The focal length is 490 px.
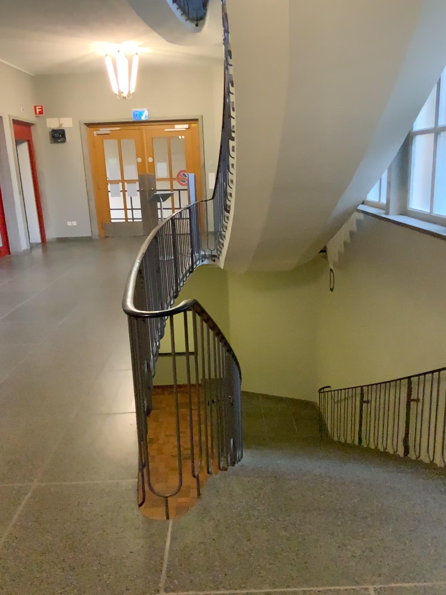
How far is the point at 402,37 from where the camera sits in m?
3.11

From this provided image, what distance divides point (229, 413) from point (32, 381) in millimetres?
1451

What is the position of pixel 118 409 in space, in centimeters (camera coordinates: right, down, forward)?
(-64, 73, 303)

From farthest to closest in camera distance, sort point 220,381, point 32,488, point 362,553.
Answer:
1. point 220,381
2. point 32,488
3. point 362,553

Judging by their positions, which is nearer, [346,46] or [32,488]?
[32,488]

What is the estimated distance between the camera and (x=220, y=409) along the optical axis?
314cm

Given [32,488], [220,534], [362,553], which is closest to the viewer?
[362,553]

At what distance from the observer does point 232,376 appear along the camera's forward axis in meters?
3.32

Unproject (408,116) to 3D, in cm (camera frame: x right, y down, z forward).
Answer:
(153, -143, 403)

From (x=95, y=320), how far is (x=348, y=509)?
10.8ft

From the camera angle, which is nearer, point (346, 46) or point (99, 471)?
point (99, 471)

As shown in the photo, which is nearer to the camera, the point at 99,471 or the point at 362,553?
the point at 362,553

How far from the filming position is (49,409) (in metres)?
3.08

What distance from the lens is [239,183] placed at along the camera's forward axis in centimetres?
482

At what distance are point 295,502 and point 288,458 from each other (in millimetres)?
1257

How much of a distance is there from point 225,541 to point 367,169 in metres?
3.92

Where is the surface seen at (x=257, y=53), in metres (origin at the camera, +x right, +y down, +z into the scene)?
(0.24, -1.59, 3.30)

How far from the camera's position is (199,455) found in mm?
2209

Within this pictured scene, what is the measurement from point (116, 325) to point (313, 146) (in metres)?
2.41

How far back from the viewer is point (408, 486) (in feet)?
7.59

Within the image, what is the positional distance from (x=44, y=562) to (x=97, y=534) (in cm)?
22

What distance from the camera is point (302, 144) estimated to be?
4246mm

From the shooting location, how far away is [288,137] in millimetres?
4129
